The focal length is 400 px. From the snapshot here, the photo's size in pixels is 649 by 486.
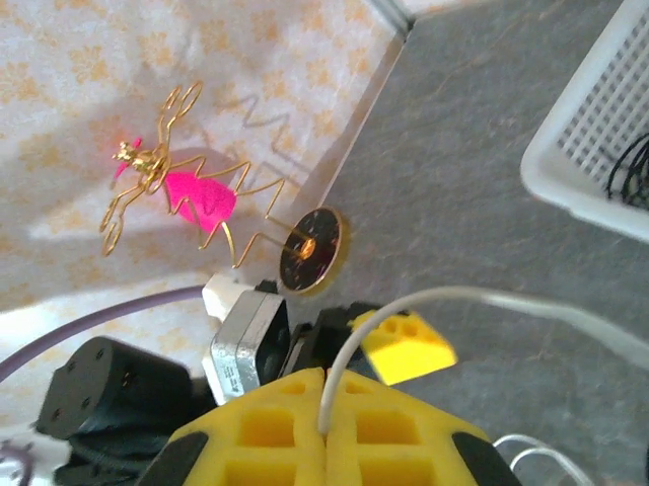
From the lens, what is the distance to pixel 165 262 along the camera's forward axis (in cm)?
68.4

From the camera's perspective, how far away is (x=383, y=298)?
52.5 centimetres

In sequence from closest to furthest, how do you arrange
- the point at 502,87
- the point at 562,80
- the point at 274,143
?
the point at 562,80 < the point at 502,87 < the point at 274,143

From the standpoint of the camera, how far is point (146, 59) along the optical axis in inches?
23.19

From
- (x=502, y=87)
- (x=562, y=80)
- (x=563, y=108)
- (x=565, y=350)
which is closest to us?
(x=563, y=108)

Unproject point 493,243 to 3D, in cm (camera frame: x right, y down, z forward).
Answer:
(18.3, 0.4, 44.0)

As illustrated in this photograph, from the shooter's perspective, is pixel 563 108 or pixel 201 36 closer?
pixel 563 108

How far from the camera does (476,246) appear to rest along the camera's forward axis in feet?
1.49

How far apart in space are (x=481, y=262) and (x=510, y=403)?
0.487 ft

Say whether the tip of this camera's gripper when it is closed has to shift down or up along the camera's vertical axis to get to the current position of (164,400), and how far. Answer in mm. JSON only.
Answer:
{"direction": "down", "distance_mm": 59}

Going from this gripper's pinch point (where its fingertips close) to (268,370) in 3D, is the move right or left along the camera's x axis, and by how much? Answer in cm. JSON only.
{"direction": "left", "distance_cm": 3.0}

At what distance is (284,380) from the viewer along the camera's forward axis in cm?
8.3

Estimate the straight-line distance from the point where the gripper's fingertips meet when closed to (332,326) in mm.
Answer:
165

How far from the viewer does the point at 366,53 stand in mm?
783

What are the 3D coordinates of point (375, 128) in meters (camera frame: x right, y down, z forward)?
(0.083, -0.196, 0.696)

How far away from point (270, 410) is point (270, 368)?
0.13 meters

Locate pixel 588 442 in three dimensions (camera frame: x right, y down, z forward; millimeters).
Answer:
(206, 161, 310)

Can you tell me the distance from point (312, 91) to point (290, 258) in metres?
0.32

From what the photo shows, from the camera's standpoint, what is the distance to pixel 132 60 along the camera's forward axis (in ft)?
1.90

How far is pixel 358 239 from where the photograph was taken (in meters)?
0.61

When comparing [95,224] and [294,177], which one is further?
[294,177]

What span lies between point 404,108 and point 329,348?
0.51 metres

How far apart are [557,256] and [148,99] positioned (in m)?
0.59

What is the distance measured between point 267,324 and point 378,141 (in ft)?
1.77

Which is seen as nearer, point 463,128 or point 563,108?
point 563,108

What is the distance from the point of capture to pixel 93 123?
0.58 metres

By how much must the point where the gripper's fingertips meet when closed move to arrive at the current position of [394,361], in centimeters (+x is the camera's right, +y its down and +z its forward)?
(4.2, 4.2, 15.7)
